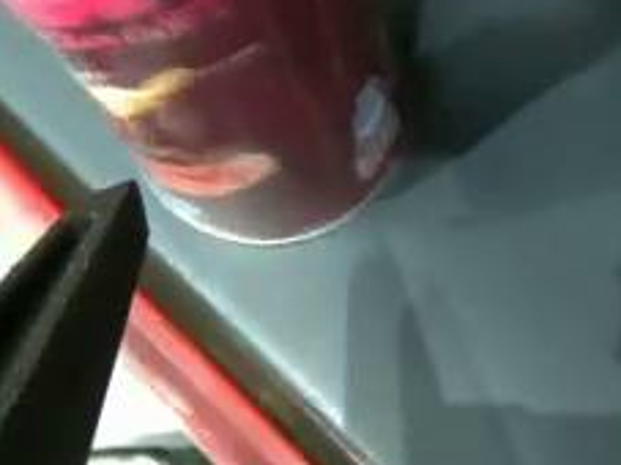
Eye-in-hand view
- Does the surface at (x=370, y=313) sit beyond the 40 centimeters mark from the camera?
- No
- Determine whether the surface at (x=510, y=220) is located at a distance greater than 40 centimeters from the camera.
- No
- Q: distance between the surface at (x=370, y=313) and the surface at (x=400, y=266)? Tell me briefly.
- Somewhere around 1.4 centimeters.
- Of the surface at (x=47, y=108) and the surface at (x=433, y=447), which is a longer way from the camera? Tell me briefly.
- The surface at (x=47, y=108) is further away.
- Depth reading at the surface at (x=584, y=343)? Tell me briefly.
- Looks like 20.8 centimeters.
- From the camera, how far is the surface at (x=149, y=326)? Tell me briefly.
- 23.5 centimeters from the camera.
